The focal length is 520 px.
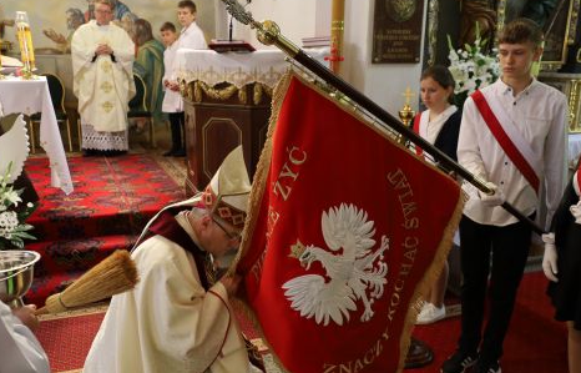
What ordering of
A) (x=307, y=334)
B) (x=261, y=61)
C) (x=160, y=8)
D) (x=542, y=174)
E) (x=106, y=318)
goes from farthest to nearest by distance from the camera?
(x=160, y=8), (x=261, y=61), (x=542, y=174), (x=106, y=318), (x=307, y=334)

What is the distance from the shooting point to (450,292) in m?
4.00

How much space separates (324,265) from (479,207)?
1.38 meters

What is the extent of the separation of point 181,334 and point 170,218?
1.45ft

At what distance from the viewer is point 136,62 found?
8.40 m

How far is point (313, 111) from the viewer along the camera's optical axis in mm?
1540

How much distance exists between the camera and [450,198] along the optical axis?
1.79 m

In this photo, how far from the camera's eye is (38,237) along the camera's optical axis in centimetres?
409

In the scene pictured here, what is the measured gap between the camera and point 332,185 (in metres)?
1.56

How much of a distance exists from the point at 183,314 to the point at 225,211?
0.39 m

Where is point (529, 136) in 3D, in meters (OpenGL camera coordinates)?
(1.16, 0.24, -2.57)

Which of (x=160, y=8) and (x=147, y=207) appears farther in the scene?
(x=160, y=8)

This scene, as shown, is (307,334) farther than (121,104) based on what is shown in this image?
No

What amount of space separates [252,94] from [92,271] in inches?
118

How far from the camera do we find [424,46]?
510 centimetres

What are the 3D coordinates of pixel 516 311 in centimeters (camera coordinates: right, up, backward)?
(156, -86, -361)

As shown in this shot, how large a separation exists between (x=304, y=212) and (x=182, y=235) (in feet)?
1.91

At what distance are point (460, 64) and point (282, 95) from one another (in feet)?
9.77

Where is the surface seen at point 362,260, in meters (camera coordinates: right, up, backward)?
(0.22, -0.23, -1.62)

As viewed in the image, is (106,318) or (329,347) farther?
(106,318)

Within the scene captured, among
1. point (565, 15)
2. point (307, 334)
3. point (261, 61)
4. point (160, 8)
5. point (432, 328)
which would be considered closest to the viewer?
point (307, 334)

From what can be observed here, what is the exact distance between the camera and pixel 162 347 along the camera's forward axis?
1.81 m

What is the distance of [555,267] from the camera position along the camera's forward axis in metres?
2.46
